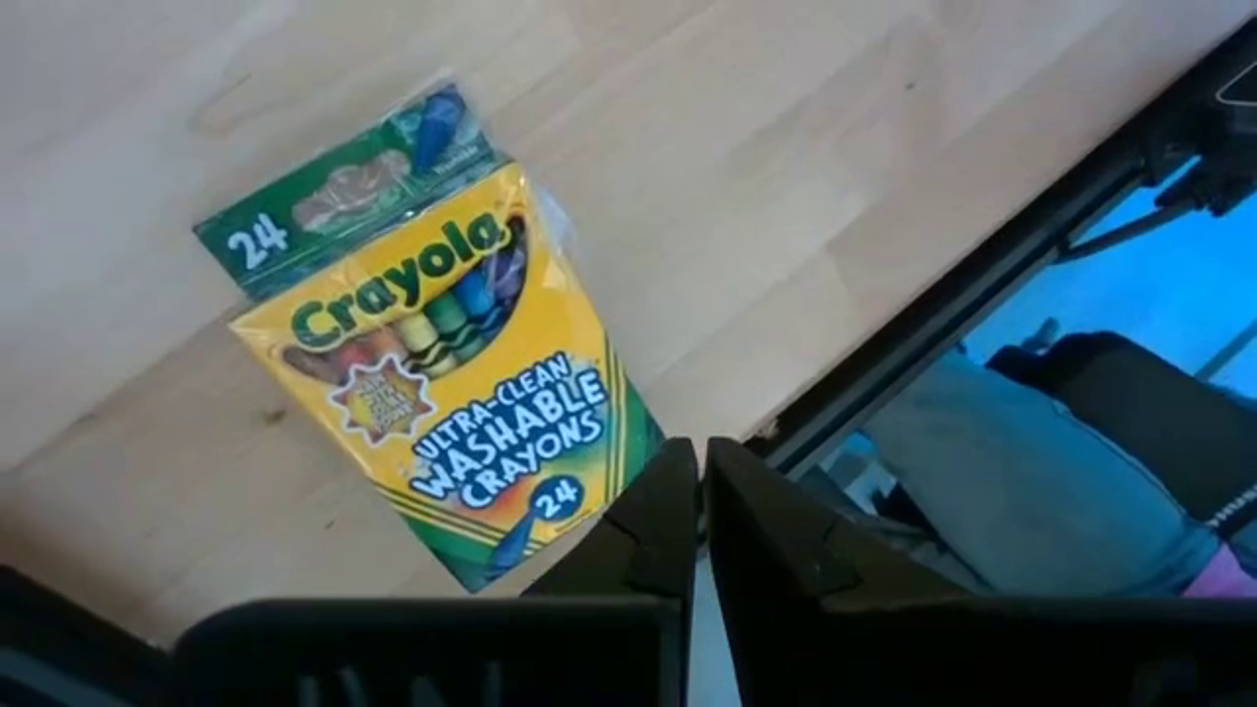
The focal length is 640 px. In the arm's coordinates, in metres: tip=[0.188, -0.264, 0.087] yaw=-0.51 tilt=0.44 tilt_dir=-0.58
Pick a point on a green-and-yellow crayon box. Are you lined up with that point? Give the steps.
Green-and-yellow crayon box: at (435, 344)
Going straight down, the gripper lands at: (566, 350)
Error right in the image: about -0.032 m
Error up in the image: about 0.006 m
Image right, in the arm's axes = (cos(yaw), sin(yaw)) = (cos(-0.51), sin(-0.51)) = (0.873, -0.488)
Image up, in the arm's axes = (-sin(yaw), cos(yaw)) = (0.488, 0.873)
Move = error right * image right + error up * image up = -0.032 * (0.873, -0.488) + 0.006 * (0.488, 0.873) = (-0.025, 0.021) m
Target = tip + move = (0.188, -0.264) + (-0.025, 0.021) = (0.163, -0.243) m
Length of the move = sqrt((-0.025)^2 + 0.021^2) = 0.033 m
Lined up (within 0.02 m)? 0.033 >= 0.02, so no
